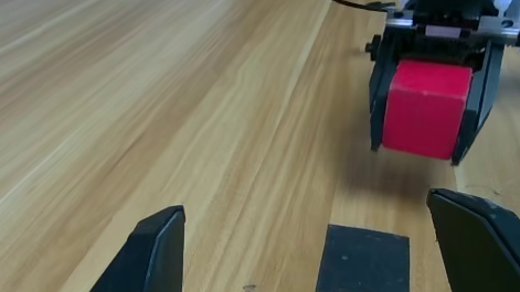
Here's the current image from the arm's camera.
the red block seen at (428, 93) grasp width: 38 millimeters
